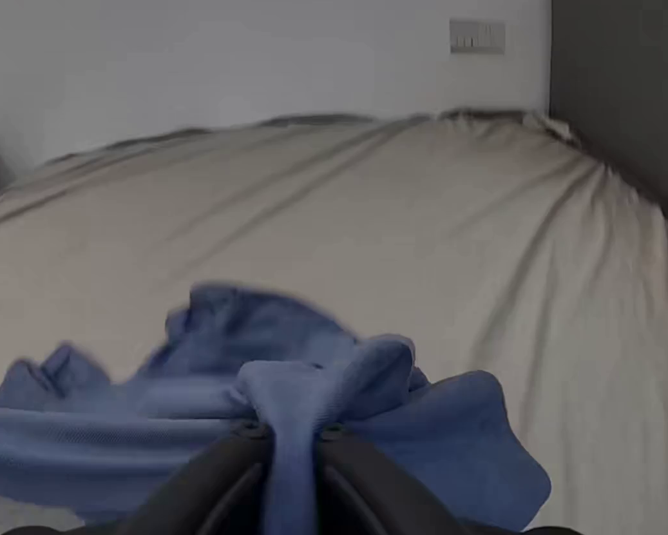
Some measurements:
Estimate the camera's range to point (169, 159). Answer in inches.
It's roughly 36.1 inches from the lens.
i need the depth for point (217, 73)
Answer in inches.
Close to 39.8 inches.
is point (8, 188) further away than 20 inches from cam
yes
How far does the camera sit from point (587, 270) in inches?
About 17.2 inches.
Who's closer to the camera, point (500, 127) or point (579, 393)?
Point (579, 393) is closer to the camera.
